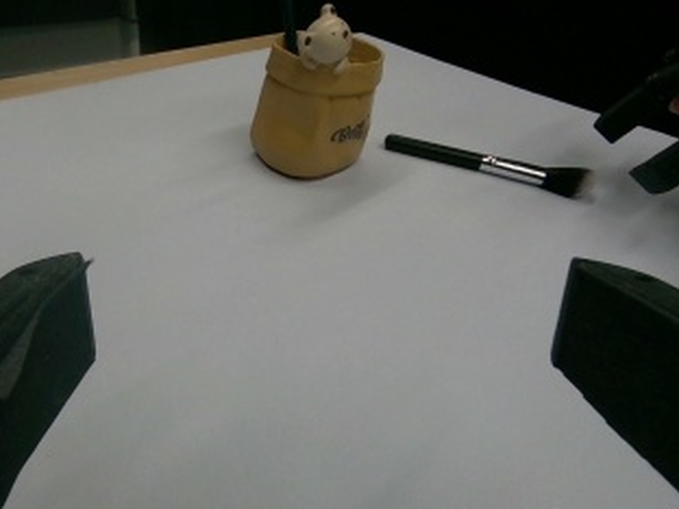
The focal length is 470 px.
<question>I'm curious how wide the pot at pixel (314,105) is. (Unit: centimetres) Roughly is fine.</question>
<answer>Somewhere near 7 centimetres.</answer>
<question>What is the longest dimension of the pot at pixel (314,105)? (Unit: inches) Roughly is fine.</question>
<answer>Best guess, 4 inches.</answer>
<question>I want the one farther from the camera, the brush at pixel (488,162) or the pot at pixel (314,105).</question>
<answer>The brush is the more distant one.</answer>
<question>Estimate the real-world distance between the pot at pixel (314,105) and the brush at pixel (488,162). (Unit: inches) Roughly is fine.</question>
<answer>6 inches or so.</answer>
